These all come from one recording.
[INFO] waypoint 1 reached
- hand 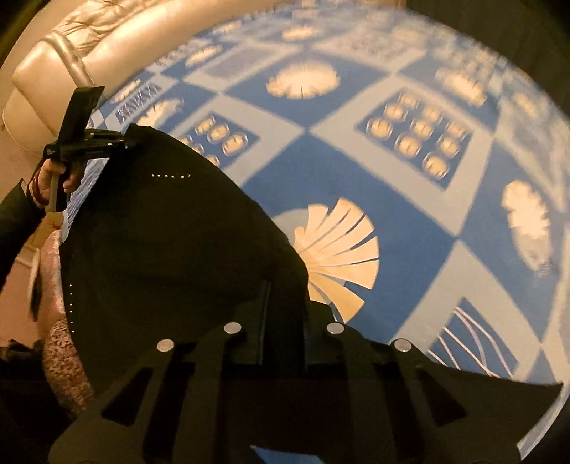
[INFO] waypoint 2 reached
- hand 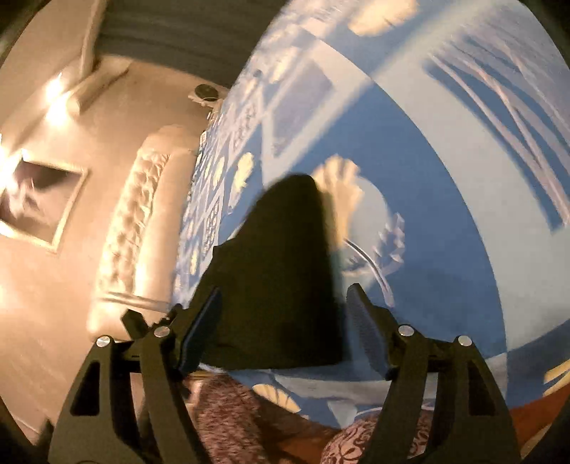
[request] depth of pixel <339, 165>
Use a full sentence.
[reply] The distance from the camera to pixel <339, 165> is 206 millimetres.
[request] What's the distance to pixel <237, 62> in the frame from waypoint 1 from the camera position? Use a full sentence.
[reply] The distance between the camera and pixel <237, 62> in the frame from waypoint 1 comes out to 414 millimetres.
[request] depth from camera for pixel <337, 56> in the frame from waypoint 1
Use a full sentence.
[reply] The camera sees pixel <337, 56> in the frame from waypoint 1 at a depth of 350 millimetres.
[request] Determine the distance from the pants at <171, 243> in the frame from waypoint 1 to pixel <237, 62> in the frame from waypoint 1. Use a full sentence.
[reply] In the real scene, the pants at <171, 243> in the frame from waypoint 1 and pixel <237, 62> in the frame from waypoint 1 are separated by 476 millimetres, point to point.
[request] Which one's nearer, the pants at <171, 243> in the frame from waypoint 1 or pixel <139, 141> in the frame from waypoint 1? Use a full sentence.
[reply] For the pants at <171, 243> in the frame from waypoint 1 versus pixel <139, 141> in the frame from waypoint 1, closer to the camera is the pants at <171, 243> in the frame from waypoint 1.
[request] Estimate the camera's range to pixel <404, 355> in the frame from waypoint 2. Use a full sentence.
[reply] Seen from the camera, pixel <404, 355> in the frame from waypoint 2 lies at a depth of 59 millimetres.
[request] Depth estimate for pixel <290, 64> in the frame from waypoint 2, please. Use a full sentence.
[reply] Pixel <290, 64> in the frame from waypoint 2 sits 411 millimetres from the camera.
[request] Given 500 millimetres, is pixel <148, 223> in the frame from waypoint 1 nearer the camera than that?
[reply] yep
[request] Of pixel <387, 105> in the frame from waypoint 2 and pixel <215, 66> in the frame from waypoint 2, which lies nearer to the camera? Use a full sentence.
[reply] Of pixel <387, 105> in the frame from waypoint 2 and pixel <215, 66> in the frame from waypoint 2, nearest the camera position is pixel <387, 105> in the frame from waypoint 2.
